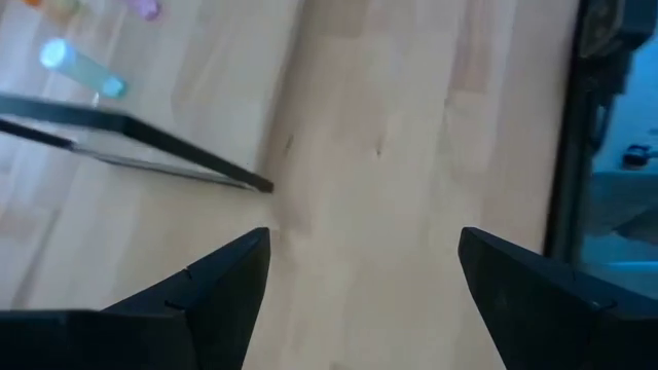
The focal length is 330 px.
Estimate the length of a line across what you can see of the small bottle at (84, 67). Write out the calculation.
Real size ≈ 2.2 cm
Edge pixels: (78, 81), (89, 58)
Apparent size = √((89 - 78)² + (81 - 58)²) = 25 px
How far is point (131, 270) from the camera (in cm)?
33.3
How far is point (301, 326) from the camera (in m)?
0.29
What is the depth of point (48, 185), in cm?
37.4
